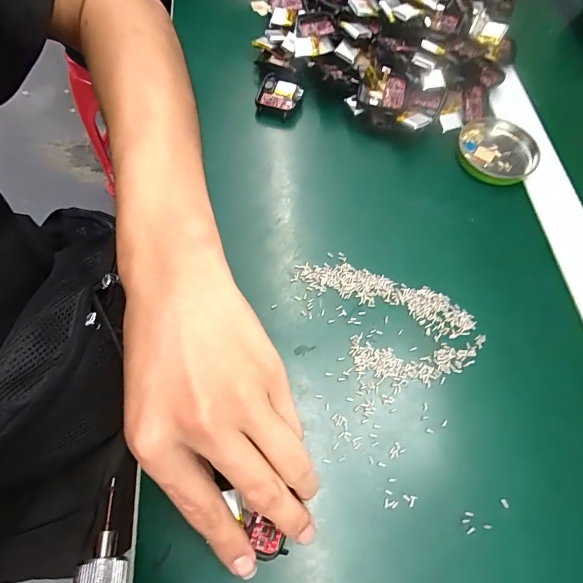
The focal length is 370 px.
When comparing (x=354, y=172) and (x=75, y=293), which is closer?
(x=75, y=293)

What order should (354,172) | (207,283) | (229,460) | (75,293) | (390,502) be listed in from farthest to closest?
(354,172) > (75,293) > (390,502) > (207,283) > (229,460)

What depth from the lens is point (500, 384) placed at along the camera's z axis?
9.46 inches

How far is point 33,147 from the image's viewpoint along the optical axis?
3.815ft

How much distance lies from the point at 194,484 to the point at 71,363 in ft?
0.62

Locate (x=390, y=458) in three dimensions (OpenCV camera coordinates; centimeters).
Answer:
(5.8, 9.8, 21.9)

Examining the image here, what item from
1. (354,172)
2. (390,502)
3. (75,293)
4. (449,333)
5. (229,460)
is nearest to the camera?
(229,460)

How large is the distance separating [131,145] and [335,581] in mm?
262

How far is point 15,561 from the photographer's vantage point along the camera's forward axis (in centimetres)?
28.0

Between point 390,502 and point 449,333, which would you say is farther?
point 449,333

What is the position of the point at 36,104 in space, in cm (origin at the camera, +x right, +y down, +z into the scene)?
(-89.0, -65.1, 129.8)

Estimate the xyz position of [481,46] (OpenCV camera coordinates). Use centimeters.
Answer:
(17.0, -21.9, 33.3)

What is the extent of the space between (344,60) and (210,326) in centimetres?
27.4

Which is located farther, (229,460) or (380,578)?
(380,578)

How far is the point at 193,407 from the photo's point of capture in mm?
149

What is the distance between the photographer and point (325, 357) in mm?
243

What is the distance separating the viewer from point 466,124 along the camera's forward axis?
0.33 metres

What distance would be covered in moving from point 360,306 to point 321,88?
20.4cm

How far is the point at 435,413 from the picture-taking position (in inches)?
9.09

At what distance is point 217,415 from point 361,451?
10.9 cm

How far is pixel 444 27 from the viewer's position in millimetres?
312

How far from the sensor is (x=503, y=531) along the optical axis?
207 millimetres

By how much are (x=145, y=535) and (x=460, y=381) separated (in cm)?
20.5
